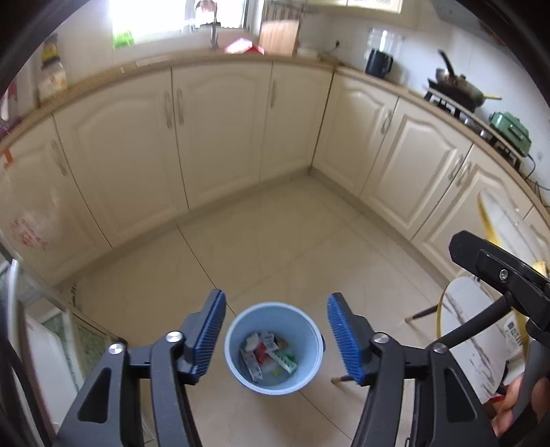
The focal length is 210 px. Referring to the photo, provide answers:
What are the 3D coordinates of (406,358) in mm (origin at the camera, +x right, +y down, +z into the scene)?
(53, 46, 68)

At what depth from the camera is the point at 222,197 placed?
1134 mm

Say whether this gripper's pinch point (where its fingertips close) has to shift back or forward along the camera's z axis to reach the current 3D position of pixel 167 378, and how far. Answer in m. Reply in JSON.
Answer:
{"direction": "back", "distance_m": 0.075}

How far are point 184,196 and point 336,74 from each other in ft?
3.42

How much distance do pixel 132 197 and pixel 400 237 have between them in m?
1.41

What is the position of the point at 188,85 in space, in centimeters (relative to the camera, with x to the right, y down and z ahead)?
(-30.0, -54.3, 55.9)

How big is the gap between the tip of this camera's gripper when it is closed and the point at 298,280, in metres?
0.87

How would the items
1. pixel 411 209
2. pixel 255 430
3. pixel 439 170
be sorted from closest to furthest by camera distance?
pixel 255 430 → pixel 439 170 → pixel 411 209

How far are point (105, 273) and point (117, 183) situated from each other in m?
0.49

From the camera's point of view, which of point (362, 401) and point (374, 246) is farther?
point (374, 246)

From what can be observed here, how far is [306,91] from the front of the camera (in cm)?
90.4

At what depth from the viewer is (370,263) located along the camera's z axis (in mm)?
1083

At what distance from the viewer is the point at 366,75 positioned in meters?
0.79

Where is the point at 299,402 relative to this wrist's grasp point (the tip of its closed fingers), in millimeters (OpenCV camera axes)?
(82, 539, 511)

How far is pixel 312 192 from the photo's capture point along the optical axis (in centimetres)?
141.3

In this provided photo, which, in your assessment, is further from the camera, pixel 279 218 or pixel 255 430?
pixel 279 218

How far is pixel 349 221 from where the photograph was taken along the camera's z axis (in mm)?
1277

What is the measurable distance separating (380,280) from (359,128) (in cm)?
82.0

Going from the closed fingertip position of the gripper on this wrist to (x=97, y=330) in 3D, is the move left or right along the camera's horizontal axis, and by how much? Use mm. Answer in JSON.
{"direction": "left", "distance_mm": 579}

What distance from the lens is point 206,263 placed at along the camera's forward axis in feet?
3.21

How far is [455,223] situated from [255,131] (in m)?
1.08

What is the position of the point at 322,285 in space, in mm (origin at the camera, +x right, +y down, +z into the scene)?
(208, 189, 974)

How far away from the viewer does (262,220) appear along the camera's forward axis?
3.918 feet

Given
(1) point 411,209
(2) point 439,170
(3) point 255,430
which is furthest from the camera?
(1) point 411,209

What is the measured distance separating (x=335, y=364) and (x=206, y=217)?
965 mm

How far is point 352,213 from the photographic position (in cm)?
132.8

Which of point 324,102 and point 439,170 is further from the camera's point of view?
point 324,102
